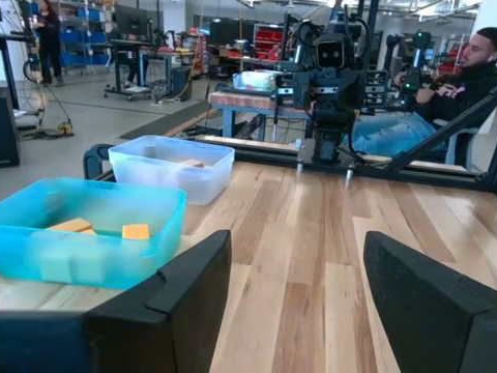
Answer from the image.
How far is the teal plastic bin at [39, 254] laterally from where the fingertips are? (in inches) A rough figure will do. Around 9 in left.
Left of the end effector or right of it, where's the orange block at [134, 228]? For the orange block at [134, 228], it's left.
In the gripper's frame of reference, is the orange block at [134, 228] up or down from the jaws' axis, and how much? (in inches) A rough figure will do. The gripper should go 5 in down.
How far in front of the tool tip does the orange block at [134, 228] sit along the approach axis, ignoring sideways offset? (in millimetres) 262 mm ahead.
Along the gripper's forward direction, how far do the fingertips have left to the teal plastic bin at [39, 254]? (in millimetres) Roughly 186 mm ahead of the tips.
